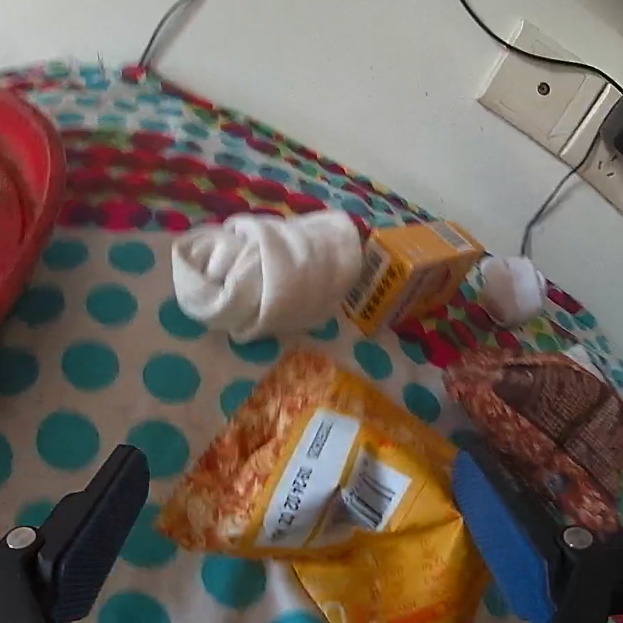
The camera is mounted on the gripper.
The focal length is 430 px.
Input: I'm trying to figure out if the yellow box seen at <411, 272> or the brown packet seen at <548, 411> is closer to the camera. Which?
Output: the brown packet
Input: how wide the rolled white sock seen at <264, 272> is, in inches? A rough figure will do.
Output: around 2 inches
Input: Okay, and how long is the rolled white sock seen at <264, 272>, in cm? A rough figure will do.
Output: around 8 centimetres
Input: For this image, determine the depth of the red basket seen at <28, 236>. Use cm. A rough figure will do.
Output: around 14 centimetres
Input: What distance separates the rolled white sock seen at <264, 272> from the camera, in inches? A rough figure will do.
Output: around 6 inches
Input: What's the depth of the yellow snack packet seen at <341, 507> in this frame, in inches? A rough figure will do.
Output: around 4 inches
